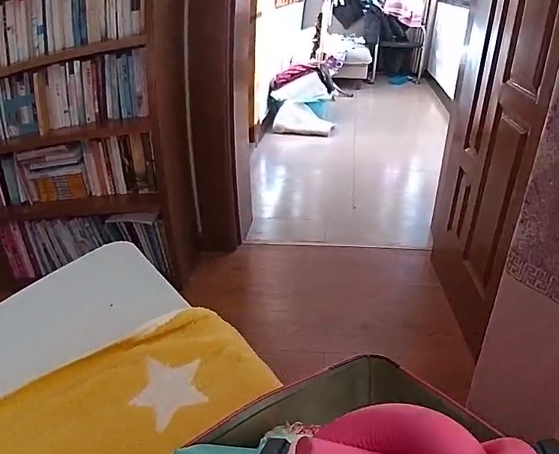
distance from the surface at (422, 142) to the surface at (404, 113)?
Answer: 0.63 metres
Looking at this photo, would you say the surface at (422, 142) is nearer to the camera than the surface at (404, 113)?
Answer: Yes
Find the distance between the surface at (374, 160) and the surface at (330, 118).
Answer: 0.81 metres
Which is nearest the camera out of the surface at (363, 0) and the surface at (199, 241)?
Answer: The surface at (199, 241)
If I drew a straight line from the surface at (467, 197) to the surface at (199, 241), how long would it be?
Answer: 0.93 metres
